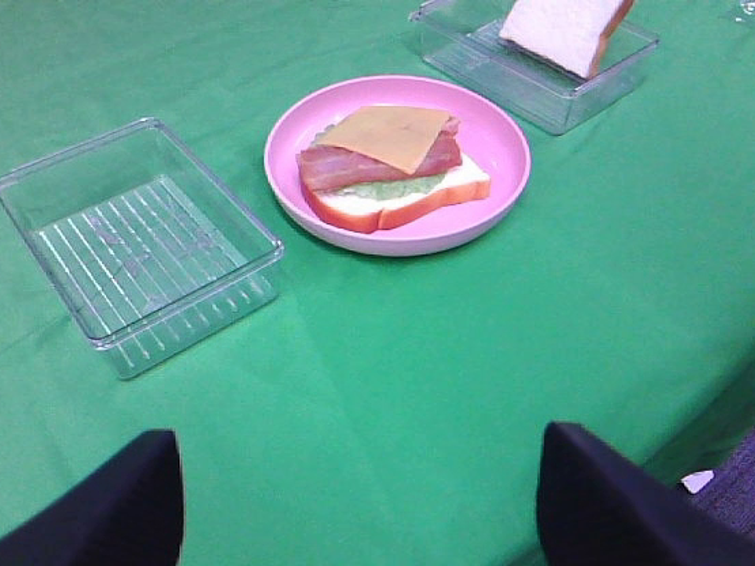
what's the forward distance to the sandwich at x=389, y=163 from the fingertips along the approach axis
I need it in cm. Digits only.
Answer:
41.9
Estimate how far the sandwich at x=389, y=163 sits to the left or right of the gripper tips. I need it in cm. Digits only. Count right as positive.
Answer:
3.1
